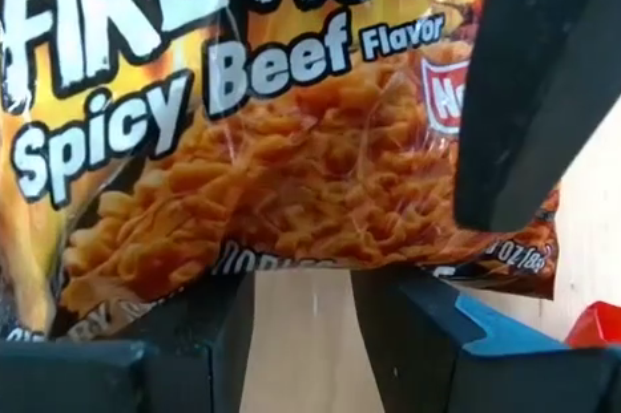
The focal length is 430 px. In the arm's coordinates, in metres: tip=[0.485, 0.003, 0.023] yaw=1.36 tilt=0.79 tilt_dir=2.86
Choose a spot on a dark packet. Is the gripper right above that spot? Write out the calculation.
Dark packet: pixel (258, 161)
Where the gripper would land: (301, 253)
Gap right in the image ~ -0.013 m
Gap up in the image ~ 0.003 m
Image right, in the arm's axes = (cos(yaw), sin(yaw)) = (cos(1.36), sin(1.36)) = (0.209, 0.978)
Image up, in the arm's axes = (-sin(yaw), cos(yaw)) = (-0.978, 0.209)
Move = gap right * image right + gap up * image up = -0.013 * (0.209, 0.978) + 0.003 * (-0.978, 0.209) = (-0.006, -0.012) m
Goal = tip + move = (0.485, 0.003) + (-0.006, -0.012) = (0.479, -0.009) m
Length of the move = sqrt((-0.006)**2 + (-0.012)**2) = 0.013 m
Lined up (within 0.02 m)? 0.013 < 0.02, so yes
